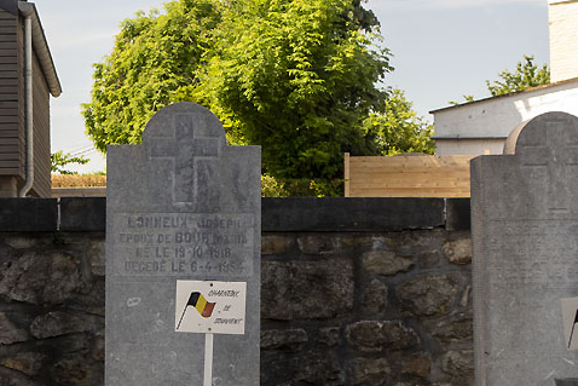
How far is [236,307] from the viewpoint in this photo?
5301 mm

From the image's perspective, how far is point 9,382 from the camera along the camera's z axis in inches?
257

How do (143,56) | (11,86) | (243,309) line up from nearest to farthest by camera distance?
(243,309) → (11,86) → (143,56)

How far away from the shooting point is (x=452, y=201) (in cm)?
675

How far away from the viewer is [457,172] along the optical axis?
17742 mm

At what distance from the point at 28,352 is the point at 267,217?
171 centimetres

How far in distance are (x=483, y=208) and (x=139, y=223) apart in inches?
74.1

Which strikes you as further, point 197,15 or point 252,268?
point 197,15

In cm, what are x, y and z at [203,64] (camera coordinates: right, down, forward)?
(-310, -462, 3909)

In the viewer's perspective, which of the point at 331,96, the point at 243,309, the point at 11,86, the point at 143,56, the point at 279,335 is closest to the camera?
the point at 243,309

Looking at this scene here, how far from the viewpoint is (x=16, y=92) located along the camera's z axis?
15.3 meters

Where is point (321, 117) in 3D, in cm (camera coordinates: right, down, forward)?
(76, -180, 2626)

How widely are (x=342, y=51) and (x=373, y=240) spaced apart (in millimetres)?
19903

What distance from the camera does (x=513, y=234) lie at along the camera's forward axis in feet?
19.5

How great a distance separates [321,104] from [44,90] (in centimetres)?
898

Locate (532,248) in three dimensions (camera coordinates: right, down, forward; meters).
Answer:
(1.33, 0.31, 5.95)

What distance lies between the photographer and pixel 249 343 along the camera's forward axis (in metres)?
5.81

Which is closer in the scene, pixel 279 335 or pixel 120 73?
pixel 279 335

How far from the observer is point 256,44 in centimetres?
2590

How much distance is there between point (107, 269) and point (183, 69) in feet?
112

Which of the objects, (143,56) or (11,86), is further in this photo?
(143,56)

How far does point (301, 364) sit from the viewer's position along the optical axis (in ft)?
21.9

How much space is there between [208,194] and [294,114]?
21048 mm
